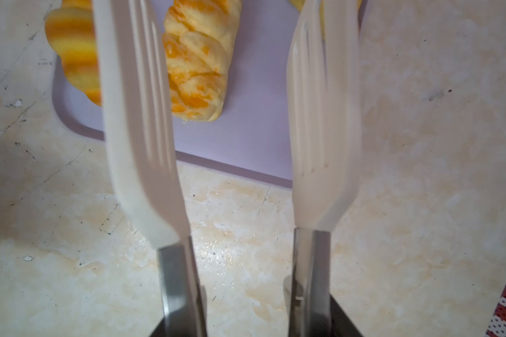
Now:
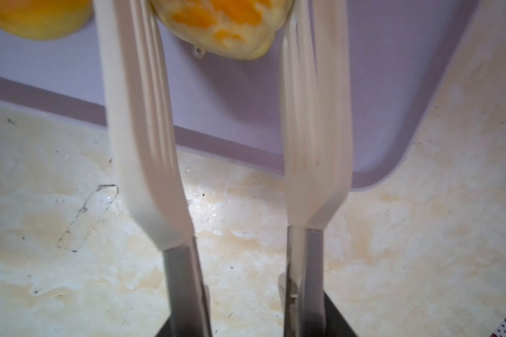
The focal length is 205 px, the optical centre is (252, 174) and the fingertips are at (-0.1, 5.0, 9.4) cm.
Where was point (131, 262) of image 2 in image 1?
[144, 244]
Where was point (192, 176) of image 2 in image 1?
[186, 182]
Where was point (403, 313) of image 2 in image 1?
[371, 313]
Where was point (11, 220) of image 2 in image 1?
[77, 210]
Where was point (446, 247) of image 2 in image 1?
[391, 246]
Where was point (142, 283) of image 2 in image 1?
[150, 262]
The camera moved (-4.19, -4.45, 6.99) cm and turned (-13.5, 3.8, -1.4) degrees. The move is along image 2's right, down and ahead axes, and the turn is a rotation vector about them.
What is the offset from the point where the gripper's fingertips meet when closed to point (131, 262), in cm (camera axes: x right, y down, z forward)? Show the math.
Match in image 1: (144, 244)
Lens distortion: small
Corrected for the turn = (144, 244) rotated by (13.5, -3.8, 1.4) degrees = (131, 192)
Shift in y = 192 − 262 = -70 px
Pixels from centre = 192 − 174 = 18 px
Depth = (focal length × move down − pixels from centre × move ahead) / shift = (205 × (-4.45) − 18 × 6.99) / (-70) = (-912.25 − 125.82) / (-70) = -1038.07 / (-70) = 14.8 cm
Right of the camera ≈ -8.8 cm
Down from the camera ≈ 6.0 cm
From the fingertips = (right, down, depth) − fingertips = (-8.8, 6.0, 14.8) − (-0.1, 5.0, 9.4) = (-8.7, 1.0, 5.4) cm
Between the fingers? no
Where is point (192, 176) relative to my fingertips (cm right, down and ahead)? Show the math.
Match in image 1: (186, 182)
Lens distortion: small
Corrected for the turn = (186, 182) rotated by (13.5, -3.8, 1.4) degrees = (170, 131)
Shift in y = 131 − 176 = -45 px
Pixels from centre = 131 − 174 = -43 px
Depth = (focal length × move down − pixels from centre × move ahead) / shift = (205 × (-4.45) − (-43) × 6.99) / (-45) = (-912.25 − (-300.57)) / (-45) = -611.68 / (-45) = 13.6 cm
Right of the camera = (x − centre x) × depth / focal length = (192 − 252) × 13.6 / 205 = -4.0 cm
Down from the camera = (y − centre y) × depth / focal length = (176 − 174) × 13.6 / 205 = 0.1 cm
From the fingertips = (right, down, depth) − fingertips = (-4.0, 0.1, 13.6) − (-0.1, 5.0, 9.4) = (-3.9, -4.9, 4.2) cm
Between the fingers? no
